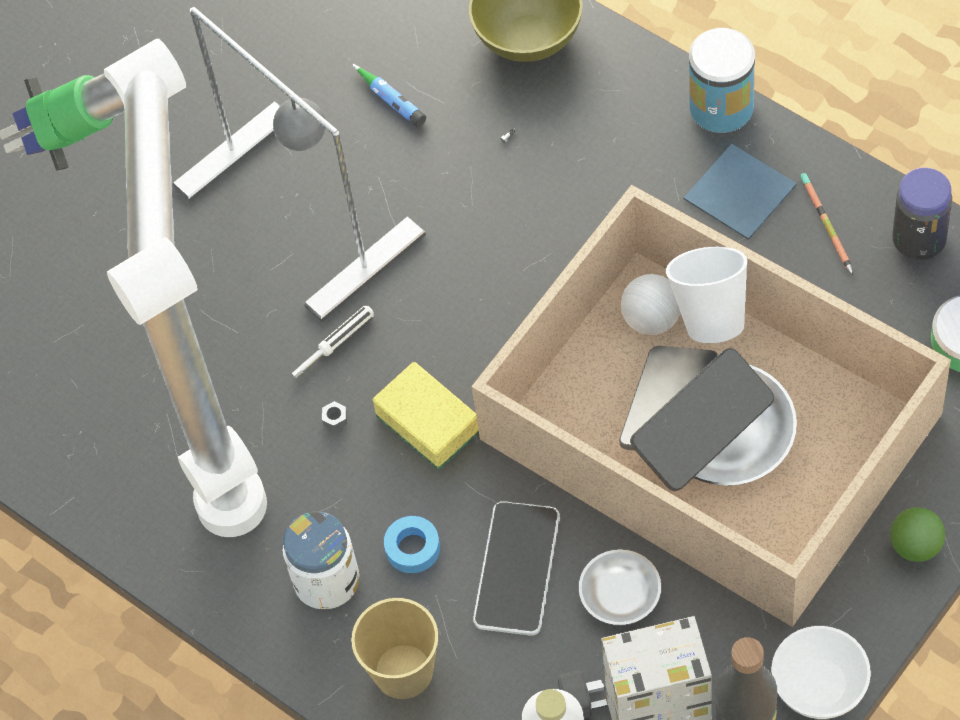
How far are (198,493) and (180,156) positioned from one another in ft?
1.610

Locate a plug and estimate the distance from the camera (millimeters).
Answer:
(581, 690), 2721 millimeters

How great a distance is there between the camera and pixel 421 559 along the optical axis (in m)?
2.828

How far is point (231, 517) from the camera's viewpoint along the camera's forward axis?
285.1cm

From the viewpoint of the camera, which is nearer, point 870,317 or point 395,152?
point 870,317

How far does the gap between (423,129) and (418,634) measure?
25.77 inches

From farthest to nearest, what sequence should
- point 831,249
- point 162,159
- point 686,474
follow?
point 831,249 > point 686,474 > point 162,159

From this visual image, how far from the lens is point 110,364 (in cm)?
299.6

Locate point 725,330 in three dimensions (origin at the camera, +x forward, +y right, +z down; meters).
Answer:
(2.845, 0.261, -0.031)

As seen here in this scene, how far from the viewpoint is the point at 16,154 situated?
3.147m

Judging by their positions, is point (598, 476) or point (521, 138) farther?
point (521, 138)

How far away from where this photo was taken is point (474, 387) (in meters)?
2.809

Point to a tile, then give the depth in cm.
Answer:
[740, 191], 304.1 cm

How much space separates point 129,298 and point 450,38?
0.848m

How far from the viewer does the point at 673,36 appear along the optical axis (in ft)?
13.662

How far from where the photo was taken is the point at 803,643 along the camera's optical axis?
274.9 cm

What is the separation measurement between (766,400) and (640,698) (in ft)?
1.283

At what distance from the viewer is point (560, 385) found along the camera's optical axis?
2.936m

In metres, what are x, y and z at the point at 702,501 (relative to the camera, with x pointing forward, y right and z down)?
(2.854, 0.237, 0.151)
